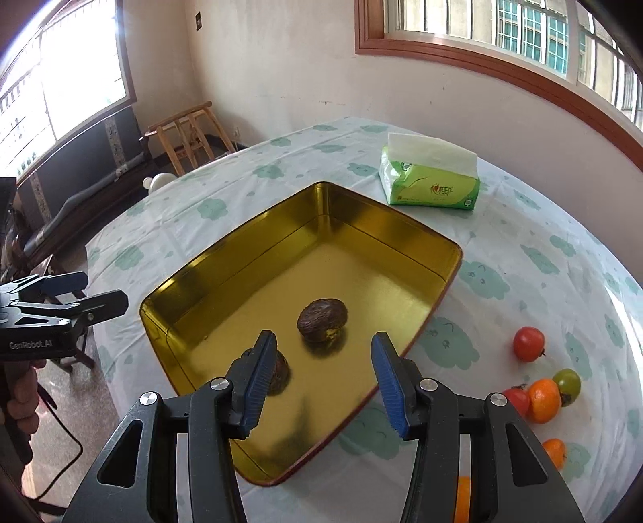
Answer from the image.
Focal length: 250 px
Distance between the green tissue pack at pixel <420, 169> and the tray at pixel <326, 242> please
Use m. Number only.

0.154

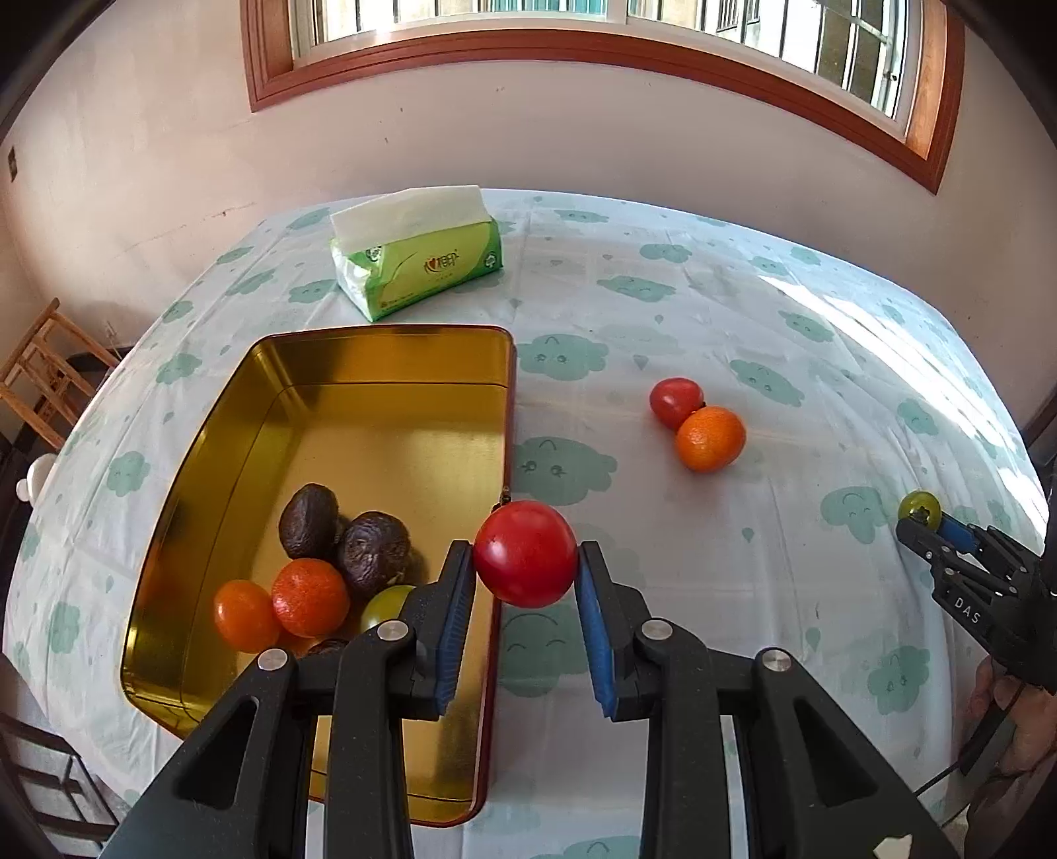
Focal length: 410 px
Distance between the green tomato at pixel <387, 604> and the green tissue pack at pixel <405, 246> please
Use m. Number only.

0.261

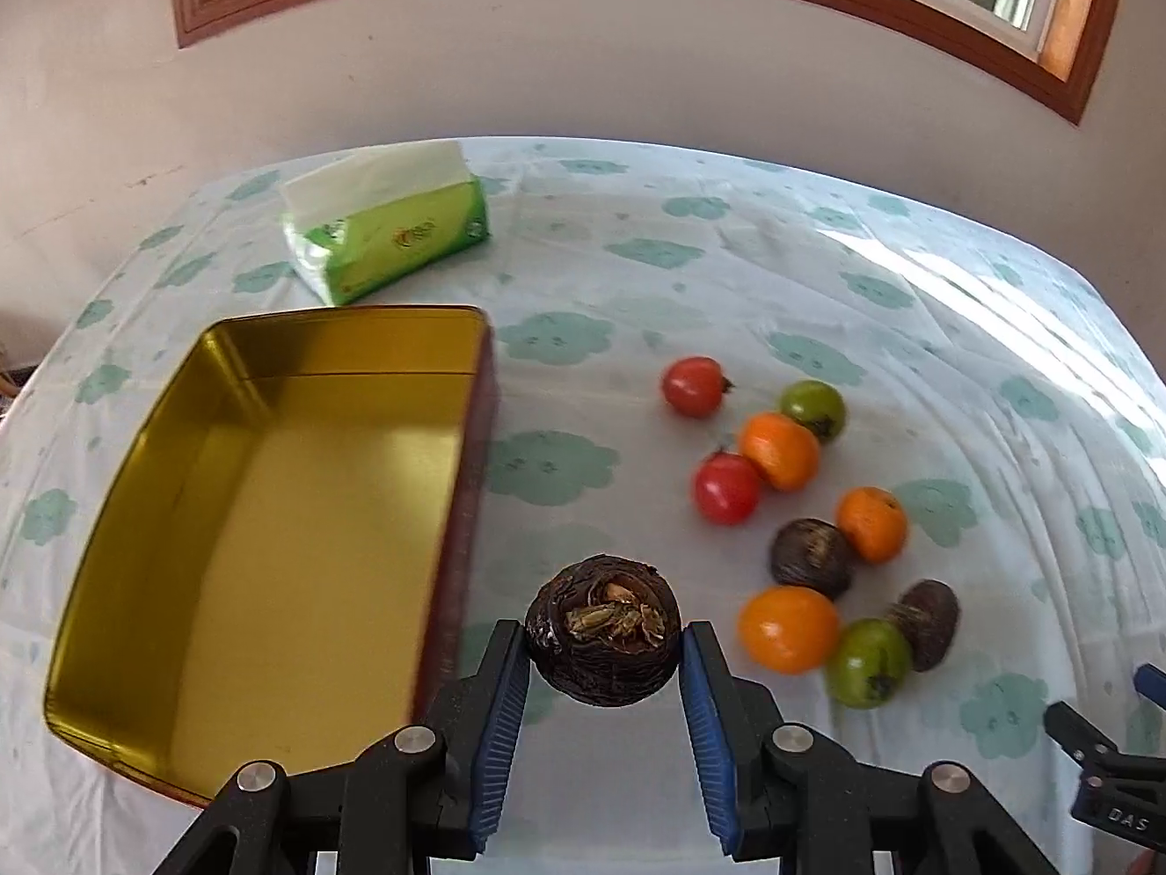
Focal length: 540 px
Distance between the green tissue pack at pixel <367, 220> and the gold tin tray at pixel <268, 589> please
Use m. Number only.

0.237

